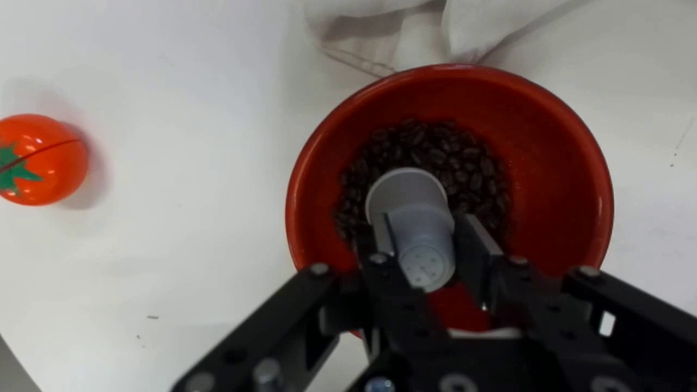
Input: Depth order question: does the tomato at column 43, row 160 come after the point at column 581, row 346 going away from the camera?
A. No B. Yes
Output: B.
Input: The point at column 610, row 31 is how far from the camera?
A. 0.219 metres B. 0.391 metres
Output: A.
Input: Distance from the point at column 162, row 122 to the tomato at column 43, row 160?
A. 0.049 metres B. 0.034 metres C. 0.103 metres D. 0.071 metres
Output: D.
